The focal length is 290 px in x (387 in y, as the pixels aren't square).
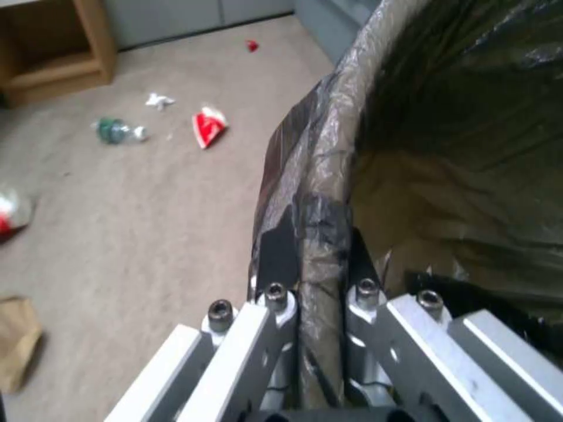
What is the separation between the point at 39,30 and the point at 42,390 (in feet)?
4.189

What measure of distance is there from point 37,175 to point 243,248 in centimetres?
70.5

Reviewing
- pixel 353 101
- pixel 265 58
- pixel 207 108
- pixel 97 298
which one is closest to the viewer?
pixel 353 101

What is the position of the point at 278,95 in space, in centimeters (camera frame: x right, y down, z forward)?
(-0.6, -32.0, 101.6)

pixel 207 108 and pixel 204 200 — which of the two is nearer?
pixel 204 200

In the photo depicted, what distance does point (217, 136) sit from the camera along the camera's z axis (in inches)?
35.20

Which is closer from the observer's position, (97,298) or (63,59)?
(97,298)

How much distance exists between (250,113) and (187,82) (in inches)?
13.32

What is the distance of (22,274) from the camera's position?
613 mm

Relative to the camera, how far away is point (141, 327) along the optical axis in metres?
0.517

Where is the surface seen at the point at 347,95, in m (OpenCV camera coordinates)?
(0.028, -0.038, 0.120)

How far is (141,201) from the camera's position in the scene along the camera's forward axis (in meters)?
0.720

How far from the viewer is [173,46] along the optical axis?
1.361 metres

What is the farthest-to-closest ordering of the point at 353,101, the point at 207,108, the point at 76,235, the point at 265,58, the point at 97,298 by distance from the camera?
the point at 265,58 > the point at 207,108 > the point at 76,235 > the point at 97,298 > the point at 353,101

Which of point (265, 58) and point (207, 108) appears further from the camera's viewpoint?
point (265, 58)

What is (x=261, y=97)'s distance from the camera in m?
1.016

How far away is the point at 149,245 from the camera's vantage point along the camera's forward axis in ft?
2.078

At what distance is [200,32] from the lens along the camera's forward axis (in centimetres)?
144.9

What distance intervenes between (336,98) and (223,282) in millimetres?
486

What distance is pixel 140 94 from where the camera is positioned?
1.093 m

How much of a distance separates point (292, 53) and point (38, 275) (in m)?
1.050

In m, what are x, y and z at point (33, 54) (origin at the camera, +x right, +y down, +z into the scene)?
(-1.087, -0.533, 1.245)

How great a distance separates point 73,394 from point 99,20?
1.231 metres
